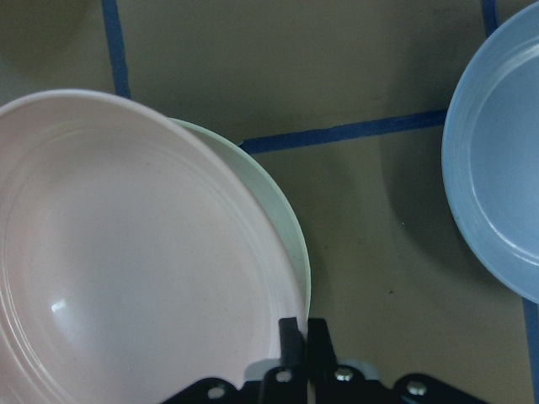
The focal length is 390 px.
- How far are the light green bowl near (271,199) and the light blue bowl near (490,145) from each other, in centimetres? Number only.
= 14.7
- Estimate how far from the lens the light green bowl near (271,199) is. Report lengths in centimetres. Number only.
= 22.8
